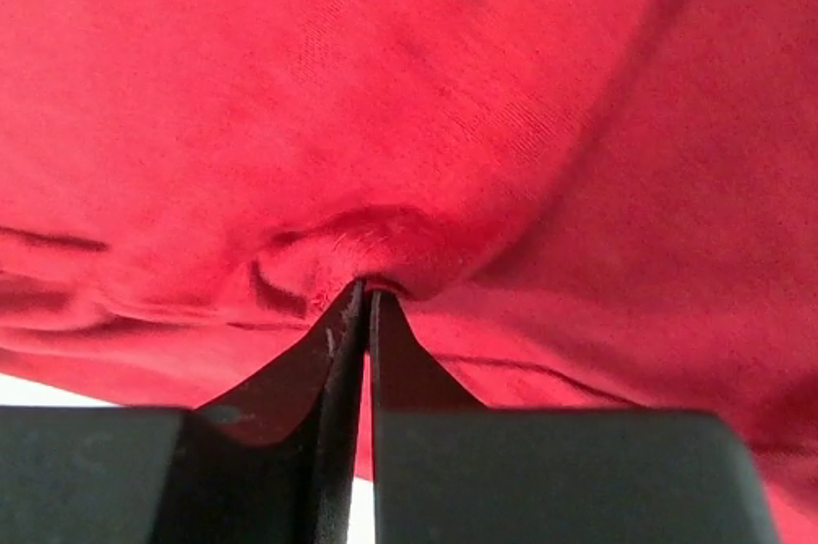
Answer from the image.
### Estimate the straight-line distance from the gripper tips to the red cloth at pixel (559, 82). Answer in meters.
0.065 m.

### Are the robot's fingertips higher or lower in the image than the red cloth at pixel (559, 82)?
Lower.

